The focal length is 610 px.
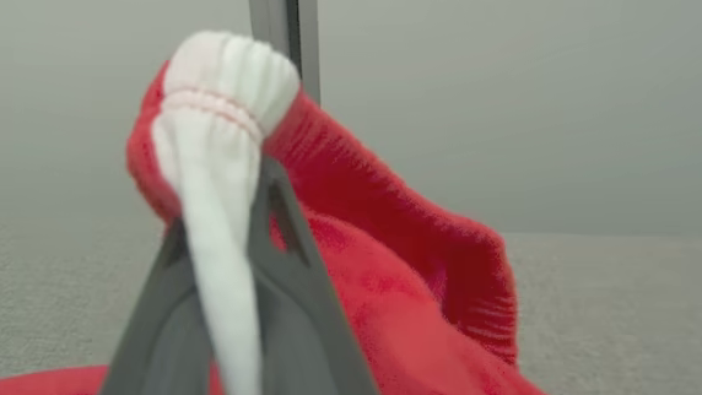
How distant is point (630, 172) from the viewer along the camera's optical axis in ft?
2.120

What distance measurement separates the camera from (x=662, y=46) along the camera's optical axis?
574 mm

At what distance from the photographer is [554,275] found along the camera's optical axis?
1.134 ft

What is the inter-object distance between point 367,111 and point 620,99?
0.235 metres

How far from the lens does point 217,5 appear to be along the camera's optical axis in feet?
1.872

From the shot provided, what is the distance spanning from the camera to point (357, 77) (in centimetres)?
60.7

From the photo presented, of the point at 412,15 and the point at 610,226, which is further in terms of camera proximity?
the point at 610,226

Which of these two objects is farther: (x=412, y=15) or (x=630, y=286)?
(x=412, y=15)

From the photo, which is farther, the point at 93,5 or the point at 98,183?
the point at 98,183

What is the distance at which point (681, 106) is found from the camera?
605mm

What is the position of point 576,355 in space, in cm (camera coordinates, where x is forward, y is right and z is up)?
(29.2, 9.8, -6.9)

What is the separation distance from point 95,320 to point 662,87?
0.537m

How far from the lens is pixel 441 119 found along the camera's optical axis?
2.057ft

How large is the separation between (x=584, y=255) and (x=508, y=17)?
28.2cm

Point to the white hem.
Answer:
(219,111)

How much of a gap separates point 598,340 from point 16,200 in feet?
2.252

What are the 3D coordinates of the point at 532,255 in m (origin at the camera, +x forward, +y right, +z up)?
(0.364, 0.100, -0.032)

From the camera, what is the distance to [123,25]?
1.916 feet
